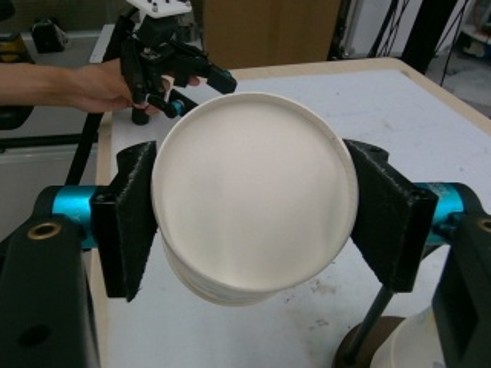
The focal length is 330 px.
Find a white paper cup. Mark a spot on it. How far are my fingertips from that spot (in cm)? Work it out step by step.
Where the fingertips would meet: pixel (248, 203), depth ~ 11.2 cm
White paper cup: pixel (255, 187), depth ~ 9.5 cm
Ahead = object depth - fingertip depth = 9.5 - 11.2 = -1.7 cm
Right of the fingertips ~ 0.1 cm
Down from the fingertips ~ -0.5 cm
Straight-line distance = sqrt(ahead**2 + right**2 + down**2) = sqrt((-1.7)**2 + 0.1**2 + (-0.5)**2) = 1.8 cm
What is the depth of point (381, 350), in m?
0.208
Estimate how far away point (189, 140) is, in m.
0.097
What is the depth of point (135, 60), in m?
0.360
